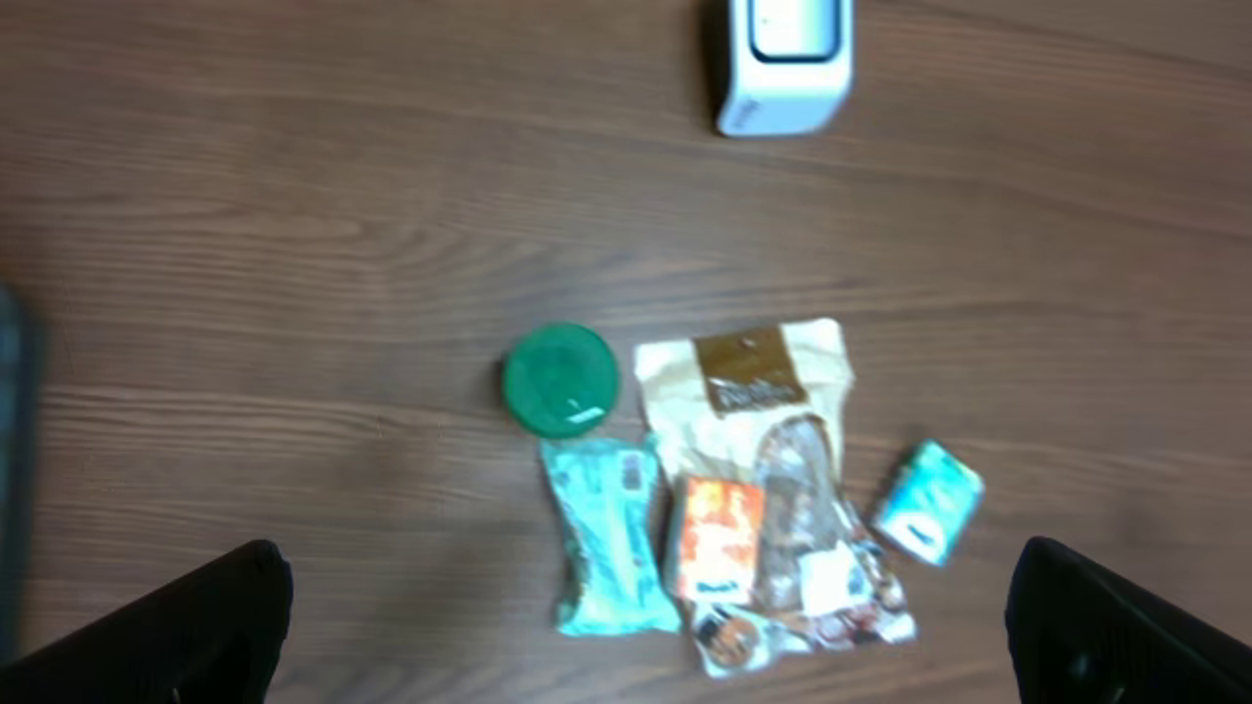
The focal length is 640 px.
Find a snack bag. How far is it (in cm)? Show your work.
Location: (601, 470)
Edge pixels: (602, 439), (620, 634)
Span in pixels = √((620 − 602)² + (634 − 439)²) = 196 px
Physical span ≈ 12.1 cm
Distance = focal length × physical span ÷ span in pixels = 640 × 12.1 ÷ 196 = 39.5 cm
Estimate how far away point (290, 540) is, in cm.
39.2
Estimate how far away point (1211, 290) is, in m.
0.571
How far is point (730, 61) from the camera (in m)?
0.445
